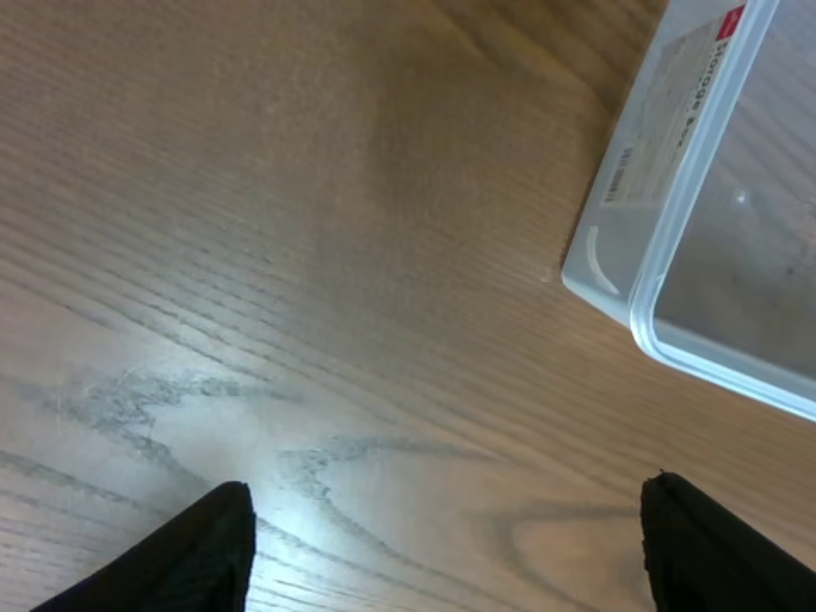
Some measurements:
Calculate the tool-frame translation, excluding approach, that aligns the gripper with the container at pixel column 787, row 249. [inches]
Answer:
7.3 inches right; 1.5 inches down
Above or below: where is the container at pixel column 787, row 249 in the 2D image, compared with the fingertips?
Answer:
above
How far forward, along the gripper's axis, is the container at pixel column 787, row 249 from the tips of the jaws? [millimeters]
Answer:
~233 millimeters
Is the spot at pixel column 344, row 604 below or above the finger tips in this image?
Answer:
below
